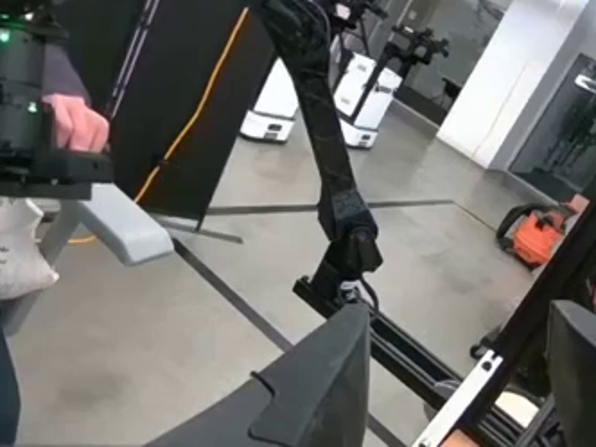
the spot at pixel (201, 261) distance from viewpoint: 8.7 ft.
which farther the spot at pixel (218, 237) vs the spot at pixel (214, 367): The spot at pixel (218, 237).
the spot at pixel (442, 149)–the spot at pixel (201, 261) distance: 11.5 ft.
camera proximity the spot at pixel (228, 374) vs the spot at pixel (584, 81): The spot at pixel (228, 374).
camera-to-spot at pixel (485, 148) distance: 17.6 ft.
